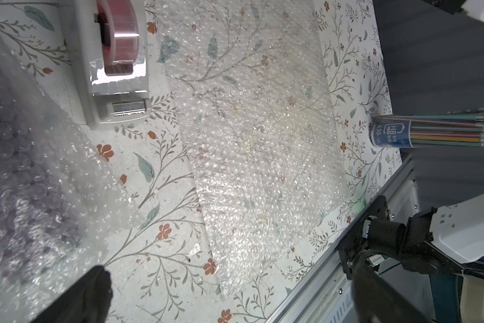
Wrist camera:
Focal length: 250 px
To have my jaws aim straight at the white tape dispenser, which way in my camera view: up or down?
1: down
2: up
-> 2
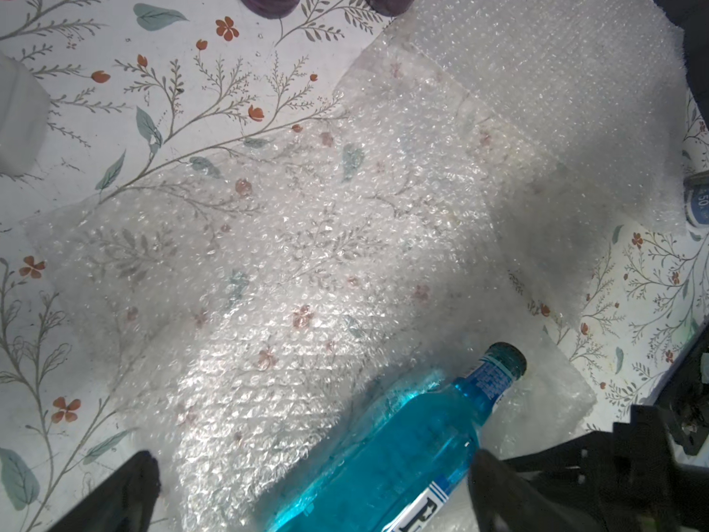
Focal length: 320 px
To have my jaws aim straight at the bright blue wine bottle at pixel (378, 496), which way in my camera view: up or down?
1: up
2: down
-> 2
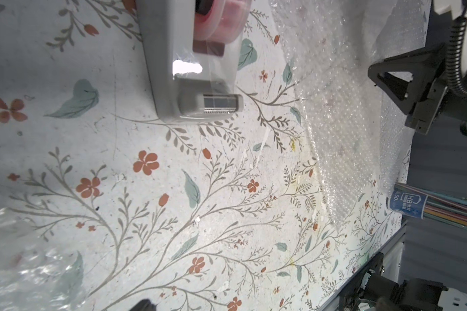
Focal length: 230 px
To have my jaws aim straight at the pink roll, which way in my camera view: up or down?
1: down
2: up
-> 2
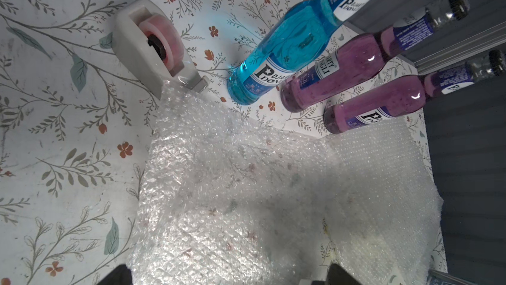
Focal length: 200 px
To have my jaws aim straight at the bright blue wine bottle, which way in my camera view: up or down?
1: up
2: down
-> 1
